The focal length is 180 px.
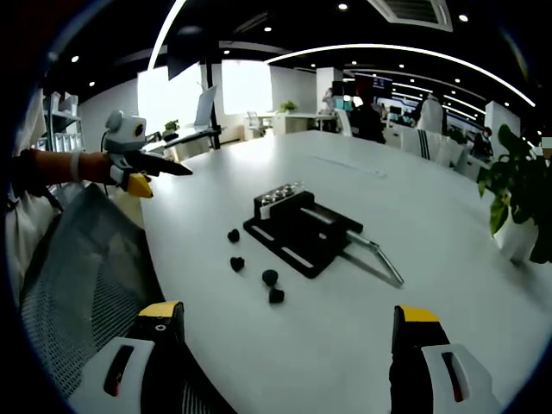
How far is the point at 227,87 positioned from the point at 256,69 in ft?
3.242

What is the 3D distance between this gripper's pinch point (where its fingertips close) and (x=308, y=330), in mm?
64

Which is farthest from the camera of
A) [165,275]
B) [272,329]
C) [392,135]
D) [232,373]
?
[392,135]

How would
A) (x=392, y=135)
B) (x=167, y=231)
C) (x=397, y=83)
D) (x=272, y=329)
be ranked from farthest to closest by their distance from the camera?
(x=397, y=83), (x=392, y=135), (x=167, y=231), (x=272, y=329)

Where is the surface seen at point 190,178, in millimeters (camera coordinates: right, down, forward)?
(-297, -131, 513)

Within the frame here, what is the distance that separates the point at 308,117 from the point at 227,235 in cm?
346.7

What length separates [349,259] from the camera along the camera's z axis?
239mm

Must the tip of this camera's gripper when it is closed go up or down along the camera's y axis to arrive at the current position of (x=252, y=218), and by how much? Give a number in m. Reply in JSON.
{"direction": "up", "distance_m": 0.064}

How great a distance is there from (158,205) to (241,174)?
0.808ft

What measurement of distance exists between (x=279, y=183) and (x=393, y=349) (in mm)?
419

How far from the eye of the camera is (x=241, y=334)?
0.515 ft

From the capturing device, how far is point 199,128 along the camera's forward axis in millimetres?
883

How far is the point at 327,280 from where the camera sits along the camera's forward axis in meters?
0.212

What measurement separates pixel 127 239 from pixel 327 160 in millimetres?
612

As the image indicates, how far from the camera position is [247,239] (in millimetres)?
278

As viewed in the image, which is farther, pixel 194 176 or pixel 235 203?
pixel 194 176

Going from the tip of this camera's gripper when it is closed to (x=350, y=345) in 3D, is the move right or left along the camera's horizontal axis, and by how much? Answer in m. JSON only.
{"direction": "right", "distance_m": 0.061}

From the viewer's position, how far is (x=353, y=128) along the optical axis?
1889 mm

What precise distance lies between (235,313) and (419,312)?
0.571 feet

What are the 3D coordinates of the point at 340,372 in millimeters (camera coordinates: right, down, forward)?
(51, 140, 120)

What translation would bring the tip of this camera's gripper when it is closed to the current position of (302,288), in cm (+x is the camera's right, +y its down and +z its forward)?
(1.6, 1.9, 7.9)

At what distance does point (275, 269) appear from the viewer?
0.229 m

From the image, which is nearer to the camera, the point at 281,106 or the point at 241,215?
the point at 241,215

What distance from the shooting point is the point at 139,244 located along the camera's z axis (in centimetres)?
26.5

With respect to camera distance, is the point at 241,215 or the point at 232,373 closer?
the point at 232,373

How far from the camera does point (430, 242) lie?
0.251 meters

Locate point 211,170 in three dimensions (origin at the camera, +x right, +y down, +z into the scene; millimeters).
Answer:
(-241, -163, 557)
